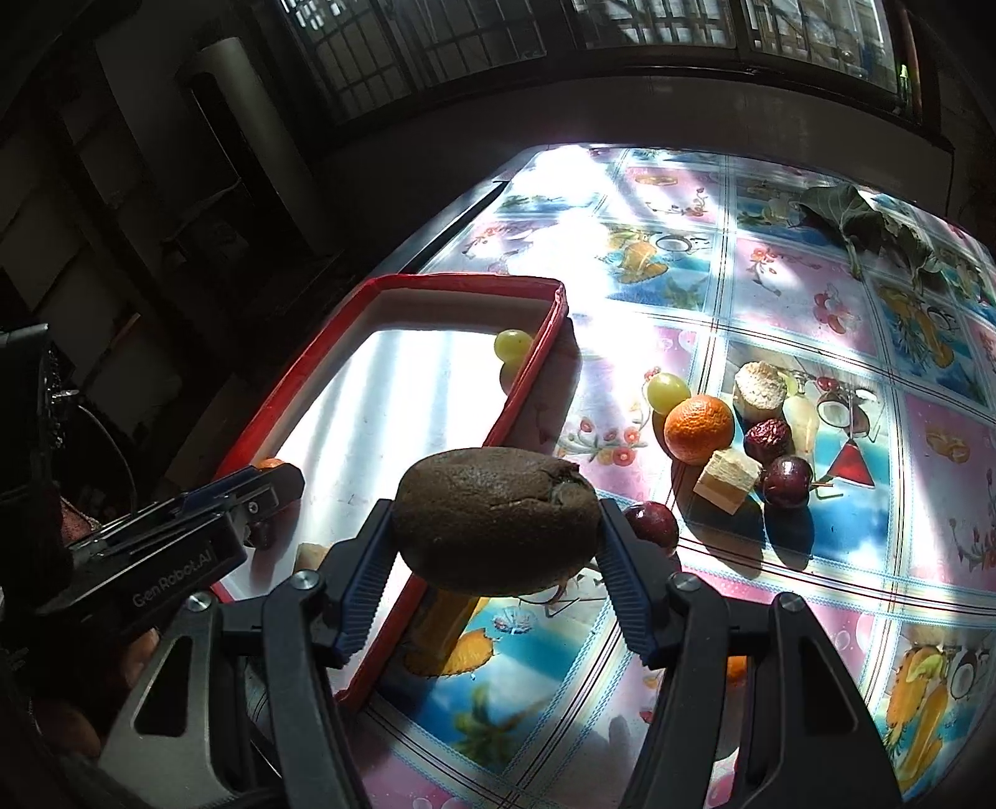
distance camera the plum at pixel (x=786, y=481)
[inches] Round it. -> Approximately 5 inches.
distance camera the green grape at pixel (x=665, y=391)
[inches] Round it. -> Approximately 8 inches.
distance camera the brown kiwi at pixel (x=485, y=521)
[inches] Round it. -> Approximately 4 inches.
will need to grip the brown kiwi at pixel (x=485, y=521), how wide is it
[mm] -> That'd be about 60 millimetres.
